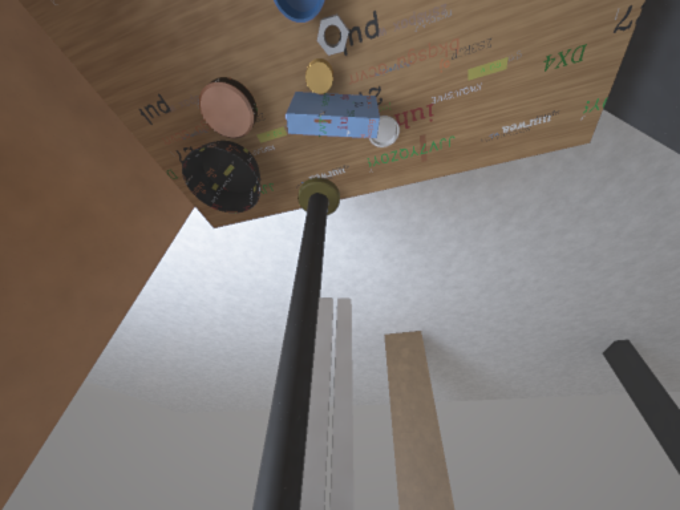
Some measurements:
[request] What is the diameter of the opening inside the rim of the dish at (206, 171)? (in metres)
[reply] 0.136 metres.
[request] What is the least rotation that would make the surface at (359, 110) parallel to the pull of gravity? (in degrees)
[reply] 1°.
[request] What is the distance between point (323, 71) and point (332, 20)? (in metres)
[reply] 0.058 metres.
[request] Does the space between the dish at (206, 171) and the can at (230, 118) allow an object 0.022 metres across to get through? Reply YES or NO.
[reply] NO.
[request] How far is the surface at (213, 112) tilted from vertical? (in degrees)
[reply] 90°.
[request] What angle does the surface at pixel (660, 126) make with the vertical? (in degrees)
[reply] 0°.
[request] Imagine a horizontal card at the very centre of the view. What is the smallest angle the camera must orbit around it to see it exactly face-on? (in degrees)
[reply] 48°.
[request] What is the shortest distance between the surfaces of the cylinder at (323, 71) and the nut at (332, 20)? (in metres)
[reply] 0.011 metres.
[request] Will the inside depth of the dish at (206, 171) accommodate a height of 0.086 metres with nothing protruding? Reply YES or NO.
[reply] NO.
